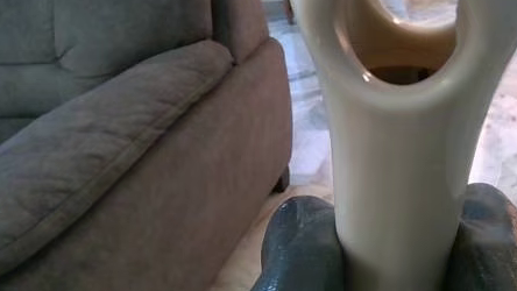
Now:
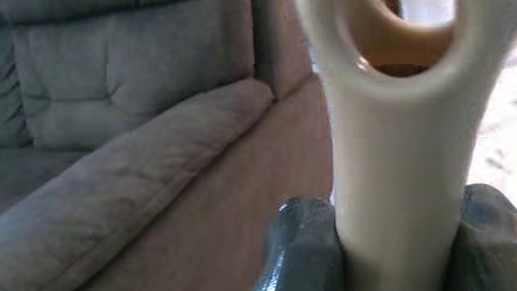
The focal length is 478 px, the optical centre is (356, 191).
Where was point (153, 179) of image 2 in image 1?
[120, 136]
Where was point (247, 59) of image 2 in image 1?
[205, 20]
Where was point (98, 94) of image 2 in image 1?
[45, 58]
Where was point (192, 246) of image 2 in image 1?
[161, 203]
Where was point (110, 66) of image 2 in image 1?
[59, 26]
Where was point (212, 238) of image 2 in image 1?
[180, 196]
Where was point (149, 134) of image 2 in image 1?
[111, 92]
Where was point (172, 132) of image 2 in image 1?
[135, 90]
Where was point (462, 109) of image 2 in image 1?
on the gripper
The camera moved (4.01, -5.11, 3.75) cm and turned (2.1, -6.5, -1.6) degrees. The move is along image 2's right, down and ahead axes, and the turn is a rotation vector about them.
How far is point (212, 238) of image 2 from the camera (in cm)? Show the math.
Match in image 1: (180, 196)
Lens distortion: small
Corrected for the turn = (180, 196) rotated by (-2.1, 6.5, 1.6) degrees = (239, 209)
Shift in y = 209 − 238 = -29 px
Pixels from centre = 209 − 191 = 18 px
Depth = (focal length × move down − pixels from centre × move ahead) / shift = (478 × (-5.11) − 18 × 3.75) / (-29) = (-2442.58 − 67.5) / (-29) = -2510.08 / (-29) = 86.6 cm
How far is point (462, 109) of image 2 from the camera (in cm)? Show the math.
Match in image 1: it moves with the camera, so can't triangulate
Estimated depth ≈ 6.3 cm
